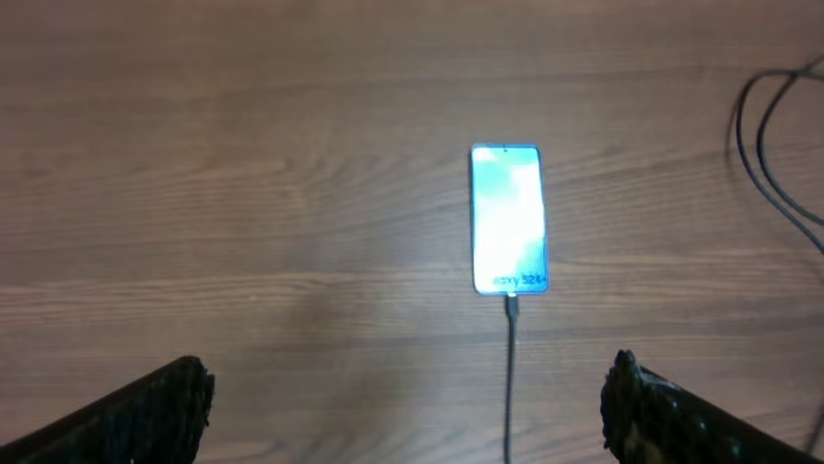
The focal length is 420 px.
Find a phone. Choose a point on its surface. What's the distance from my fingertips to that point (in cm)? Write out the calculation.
Where the fingertips would meet: pixel (409, 381), depth ≈ 9.5 cm
Phone: pixel (510, 249), depth ≈ 43.5 cm
Forward = object depth − fingertip depth = 43.5 − 9.5 = 34.0 cm
Right of the fingertips ≈ 10.2 cm
Down from the fingertips ≈ -1.7 cm
Total distance = √(forward² + right² + down²) = √(34.0² + 10.2² + (-1.7)²) = 35.5 cm
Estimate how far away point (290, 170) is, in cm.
45.1
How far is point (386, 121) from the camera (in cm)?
46.5
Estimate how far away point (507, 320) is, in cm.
43.0
